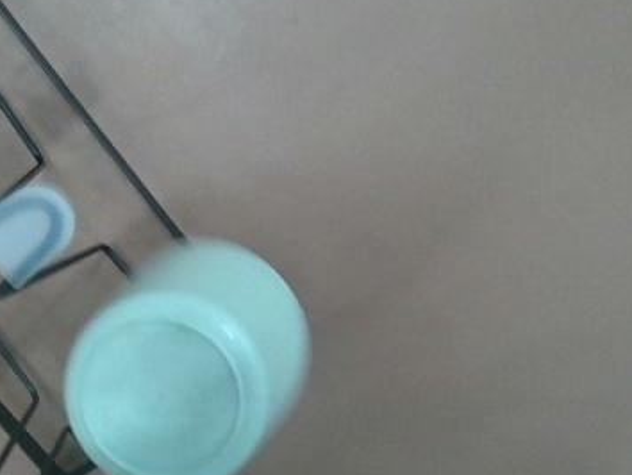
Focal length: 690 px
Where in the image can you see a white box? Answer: Not in view
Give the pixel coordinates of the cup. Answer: 186,390
